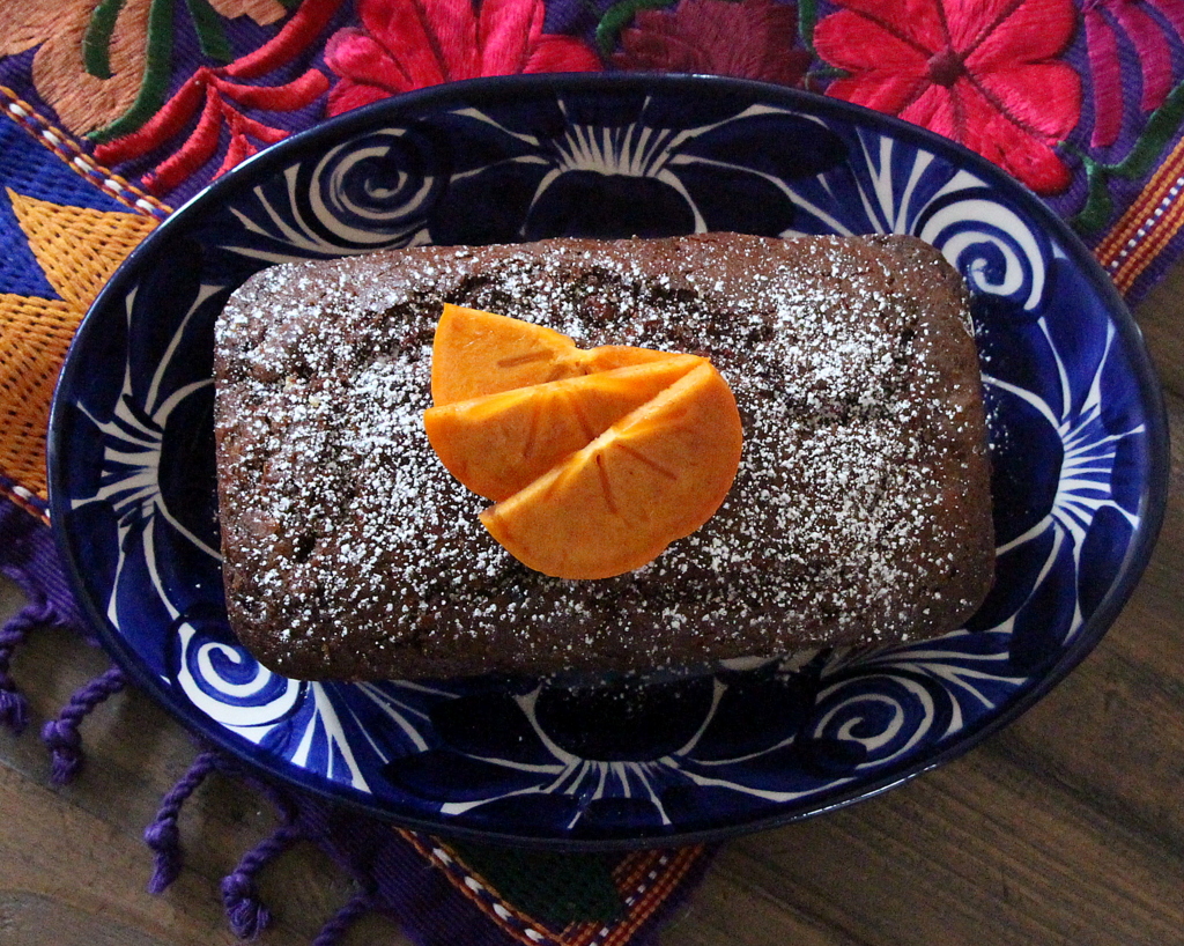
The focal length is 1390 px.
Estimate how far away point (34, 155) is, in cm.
43.4
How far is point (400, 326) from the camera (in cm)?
38.9
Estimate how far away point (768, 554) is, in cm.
38.4
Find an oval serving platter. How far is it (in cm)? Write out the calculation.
Pixel: (653, 723)
Edges: (57, 465), (1160, 449)
Size in pixels = √((1160 - 57)² + (465 - 449)²) = 1103 px
Physical size ≈ 33.3 cm
Depth = focal length × physical size / size in pixels = 1390 × 33.3 / 1103 = 42.0 cm
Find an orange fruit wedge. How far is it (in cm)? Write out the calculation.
Pixel: (540, 425)
Edges: (441, 459), (705, 362)
Size in pixels = √((705 - 441)² + (459 - 362)²) = 281 px
Physical size ≈ 7.0 cm
Depth = focal length × physical size / size in pixels = 1390 × 7.0 / 281 = 34.6 cm
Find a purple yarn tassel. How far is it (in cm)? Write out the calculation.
Pixel: (167, 825)
Edges: (149, 892), (204, 752)
Size in pixels = √((204 - 149)² + (892 - 752)²) = 150 px
Physical size ≈ 4.6 cm
Depth = focal length × physical size / size in pixels = 1390 × 4.6 / 150 = 42.6 cm
